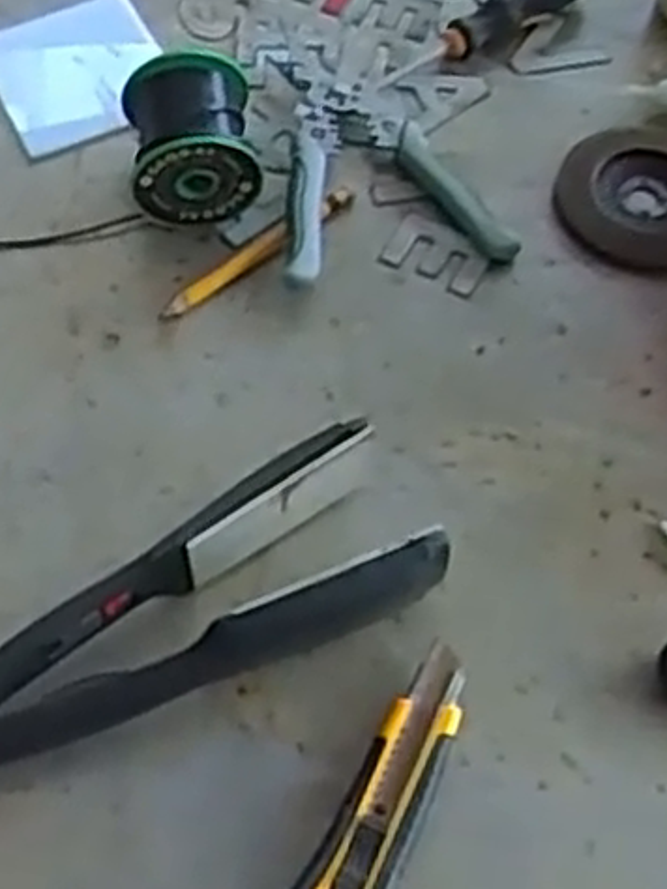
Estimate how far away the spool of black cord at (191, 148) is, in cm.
74.4
